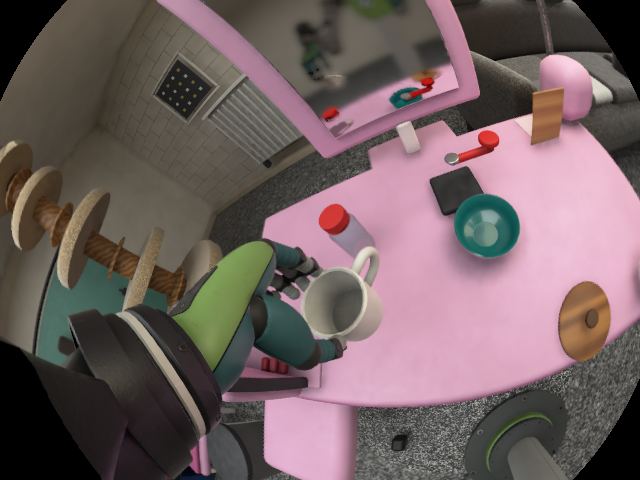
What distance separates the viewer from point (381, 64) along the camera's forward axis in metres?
0.285

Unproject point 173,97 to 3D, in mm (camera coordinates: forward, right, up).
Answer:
(1551, -1631, 1587)

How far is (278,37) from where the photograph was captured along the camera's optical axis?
24.4cm

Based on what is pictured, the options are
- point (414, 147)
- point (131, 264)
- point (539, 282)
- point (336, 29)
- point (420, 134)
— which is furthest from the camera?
point (131, 264)

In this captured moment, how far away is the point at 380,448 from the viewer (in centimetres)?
67.5

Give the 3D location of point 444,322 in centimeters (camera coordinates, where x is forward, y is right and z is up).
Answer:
(28.1, 20.2, -13.4)

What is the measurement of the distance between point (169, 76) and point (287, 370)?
8.808 ft

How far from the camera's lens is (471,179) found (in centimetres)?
33.3

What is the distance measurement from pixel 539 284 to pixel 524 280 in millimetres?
31

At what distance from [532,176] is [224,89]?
2600mm

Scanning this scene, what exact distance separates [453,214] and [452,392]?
31.8 centimetres

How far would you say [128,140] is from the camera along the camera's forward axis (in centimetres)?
202.2

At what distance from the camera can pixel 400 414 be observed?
0.741 m

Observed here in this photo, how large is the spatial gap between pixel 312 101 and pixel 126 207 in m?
3.243

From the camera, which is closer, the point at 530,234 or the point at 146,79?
the point at 530,234

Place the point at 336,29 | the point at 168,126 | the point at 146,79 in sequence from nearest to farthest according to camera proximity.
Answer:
the point at 336,29, the point at 146,79, the point at 168,126

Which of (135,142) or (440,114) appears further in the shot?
(135,142)

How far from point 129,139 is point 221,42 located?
3469 millimetres

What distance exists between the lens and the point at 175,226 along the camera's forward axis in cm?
275.6

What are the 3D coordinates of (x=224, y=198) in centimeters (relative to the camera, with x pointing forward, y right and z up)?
(330.9, -164.0, 71.3)

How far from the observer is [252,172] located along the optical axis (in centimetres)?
284.2

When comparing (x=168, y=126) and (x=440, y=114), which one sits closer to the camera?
(x=440, y=114)

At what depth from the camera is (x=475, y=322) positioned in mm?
249
